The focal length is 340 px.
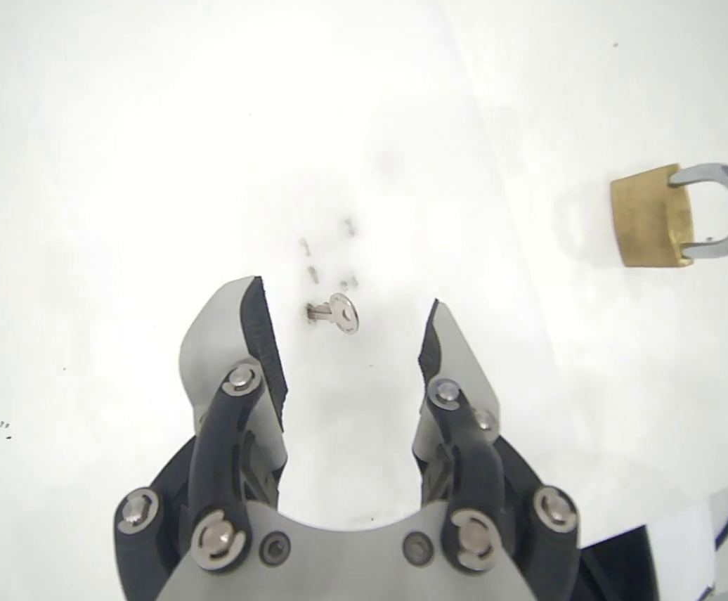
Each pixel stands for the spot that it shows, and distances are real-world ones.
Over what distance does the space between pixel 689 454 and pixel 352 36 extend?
29.7cm

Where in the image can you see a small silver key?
[343, 310]

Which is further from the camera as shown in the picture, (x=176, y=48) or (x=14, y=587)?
(x=14, y=587)

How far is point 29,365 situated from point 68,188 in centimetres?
9.9

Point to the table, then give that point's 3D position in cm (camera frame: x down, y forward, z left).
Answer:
(142,113), at (-9.1, 15.9, 10.8)

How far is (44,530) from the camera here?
180 millimetres

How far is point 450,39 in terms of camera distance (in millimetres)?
161

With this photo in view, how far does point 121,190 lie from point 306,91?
10.3cm

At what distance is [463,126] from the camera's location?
0.542 feet

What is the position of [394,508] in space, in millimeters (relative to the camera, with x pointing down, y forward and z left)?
(119, 186, -18)

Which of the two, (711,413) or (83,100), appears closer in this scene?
(83,100)

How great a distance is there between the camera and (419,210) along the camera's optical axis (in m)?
0.17

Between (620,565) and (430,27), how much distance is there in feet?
2.42

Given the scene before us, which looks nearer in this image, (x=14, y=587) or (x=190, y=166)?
(x=190, y=166)

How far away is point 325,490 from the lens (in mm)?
182

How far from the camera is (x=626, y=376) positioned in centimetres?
18.1

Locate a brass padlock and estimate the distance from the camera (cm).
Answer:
[651, 225], 15.0 cm

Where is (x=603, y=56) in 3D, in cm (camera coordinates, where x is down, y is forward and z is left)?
(-12.3, 16.5, -12.1)

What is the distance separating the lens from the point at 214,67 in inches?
6.24

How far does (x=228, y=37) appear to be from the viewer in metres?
0.16
